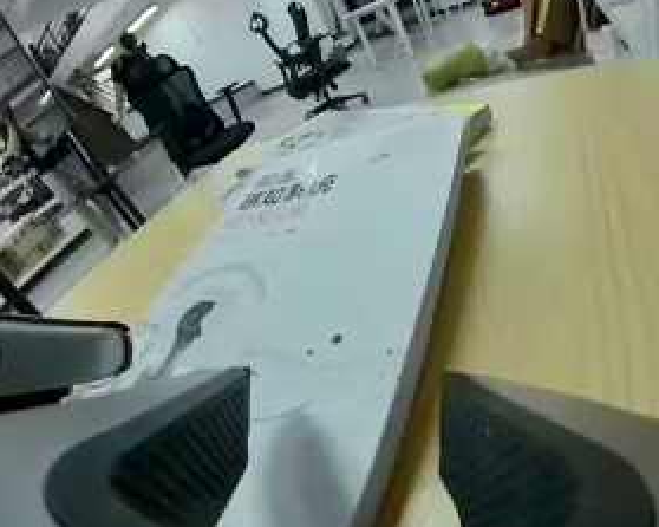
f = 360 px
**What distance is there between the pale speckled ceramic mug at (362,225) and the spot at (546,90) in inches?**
I don't see any pale speckled ceramic mug in this image.

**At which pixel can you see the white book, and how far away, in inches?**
(338,244), 6.1 in

